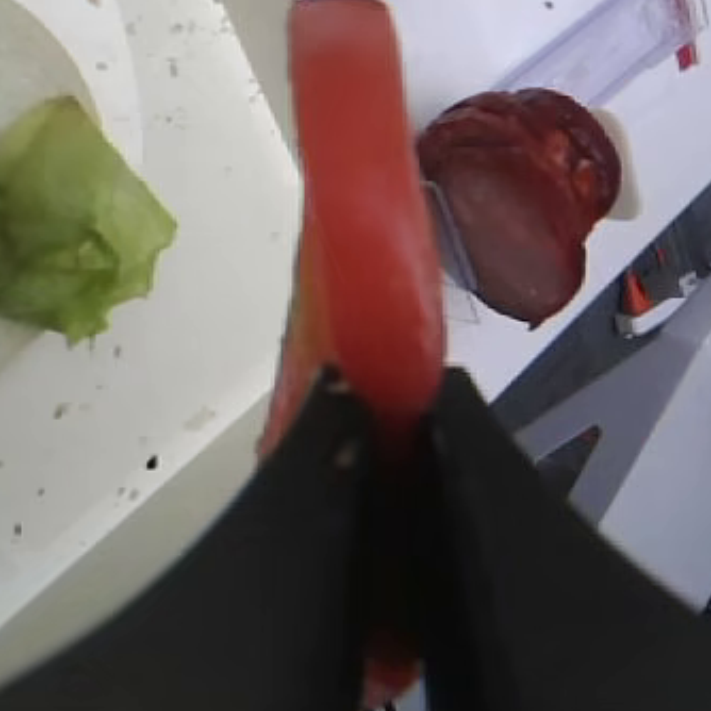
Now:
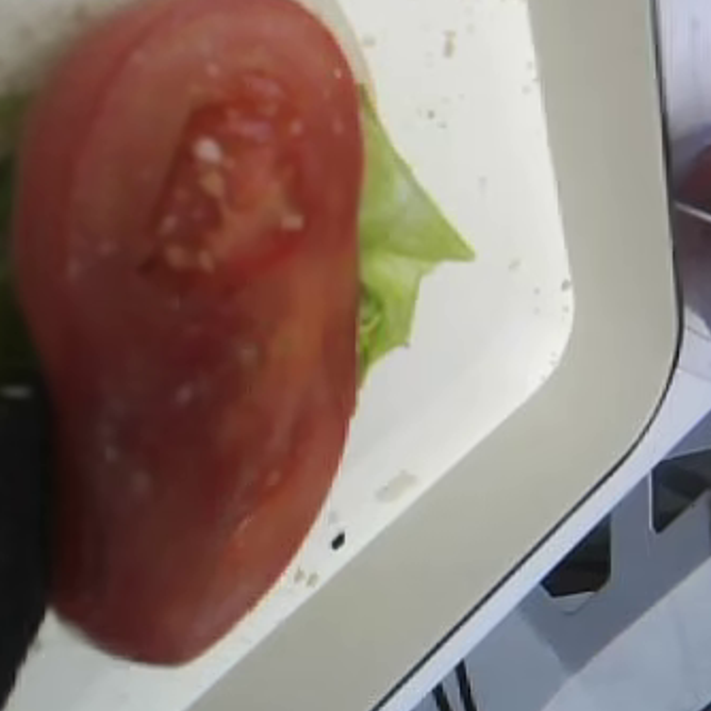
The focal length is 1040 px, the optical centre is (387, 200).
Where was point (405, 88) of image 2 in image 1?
[141, 99]
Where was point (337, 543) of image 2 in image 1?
[151, 465]
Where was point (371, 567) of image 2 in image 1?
[188, 482]
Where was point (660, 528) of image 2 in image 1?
hidden
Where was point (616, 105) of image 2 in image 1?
hidden
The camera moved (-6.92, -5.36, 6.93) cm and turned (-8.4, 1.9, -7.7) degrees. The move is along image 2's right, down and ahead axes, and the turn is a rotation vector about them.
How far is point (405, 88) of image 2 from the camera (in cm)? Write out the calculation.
In image 1: (141, 99)
Lens distortion: small
Without the rotation = (141, 99) rotated by (8.4, -1.9, 7.7) degrees = (124, -95)
Shift in x = 124 - 405 = -281 px
Pixels from centre = 124 - 387 = -263 px
Depth = (focal length * move right - pixels from centre * move ahead) / shift = (1040 * (-6.92) - (-263) * 6.93) / (-281) = (-7196.8 - (-1822.59)) / (-281) = -5374.21 / (-281) = 19.1 cm
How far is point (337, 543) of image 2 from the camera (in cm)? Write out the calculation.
In image 1: (151, 465)
Lens distortion: small
Without the rotation = (151, 465) rotated by (8.4, -1.9, 7.7) degrees = (98, 274)
Shift in y = 274 - 543 = -269 px
Pixels from centre = 274 - 200 = 74 px
Depth = (focal length * move down - pixels from centre * move ahead) / shift = (1040 * (-5.36) - 74 * 6.93) / (-269) = (-5574.4 - 512.82) / (-269) = -6087.22 / (-269) = 22.6 cm
